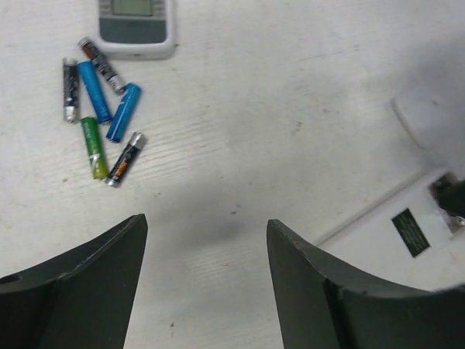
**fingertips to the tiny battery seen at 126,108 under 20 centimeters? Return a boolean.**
true

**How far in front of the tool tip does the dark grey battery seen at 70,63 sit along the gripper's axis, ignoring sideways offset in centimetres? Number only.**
11.6

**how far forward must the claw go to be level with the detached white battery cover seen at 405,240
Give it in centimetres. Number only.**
3.7

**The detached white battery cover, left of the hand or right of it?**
right

